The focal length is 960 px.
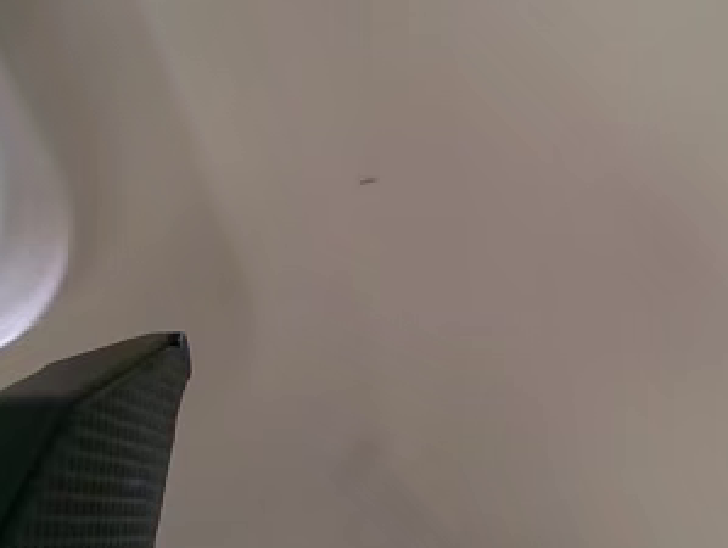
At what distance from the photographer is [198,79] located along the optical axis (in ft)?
0.480

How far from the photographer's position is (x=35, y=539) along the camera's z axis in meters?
0.067

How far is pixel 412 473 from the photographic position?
124 millimetres

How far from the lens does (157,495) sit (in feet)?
0.318

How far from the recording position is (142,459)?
0.091m

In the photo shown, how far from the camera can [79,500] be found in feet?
0.246
